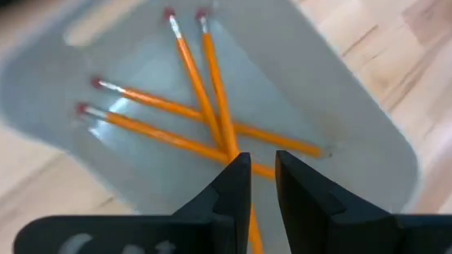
1. Should the TCP slide left or right to align with the orange pencil at (206, 109)?
A. right
B. left
B.
2. Tell me how far into the scene the orange pencil at (206, 109) sits, measured from the camera.
A. 9.2 centimetres
B. 19.6 centimetres
B.
